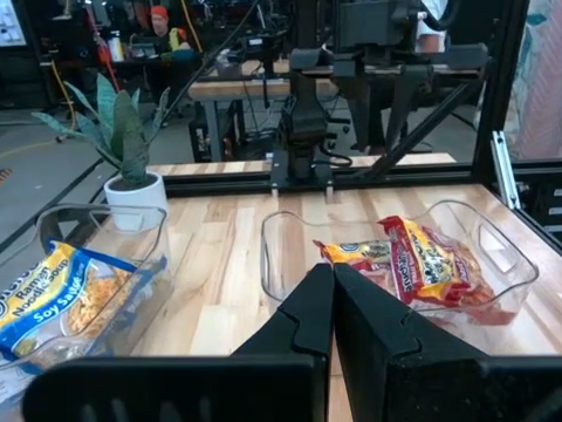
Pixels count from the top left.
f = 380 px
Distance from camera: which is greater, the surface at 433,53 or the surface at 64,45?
the surface at 64,45
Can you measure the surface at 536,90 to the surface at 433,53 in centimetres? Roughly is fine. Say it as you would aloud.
three hundred seventy-three centimetres
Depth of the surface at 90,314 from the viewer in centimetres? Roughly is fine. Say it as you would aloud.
thirty-six centimetres
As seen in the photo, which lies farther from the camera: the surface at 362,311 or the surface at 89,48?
the surface at 89,48
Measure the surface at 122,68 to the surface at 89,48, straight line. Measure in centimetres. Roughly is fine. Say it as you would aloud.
forty-three centimetres
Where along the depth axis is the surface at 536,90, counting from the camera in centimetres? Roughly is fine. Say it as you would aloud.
three hundred twenty-six centimetres
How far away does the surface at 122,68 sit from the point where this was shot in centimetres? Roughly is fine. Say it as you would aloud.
three hundred sixty-five centimetres
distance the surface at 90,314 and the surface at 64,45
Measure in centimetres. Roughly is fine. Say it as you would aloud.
four hundred nineteen centimetres
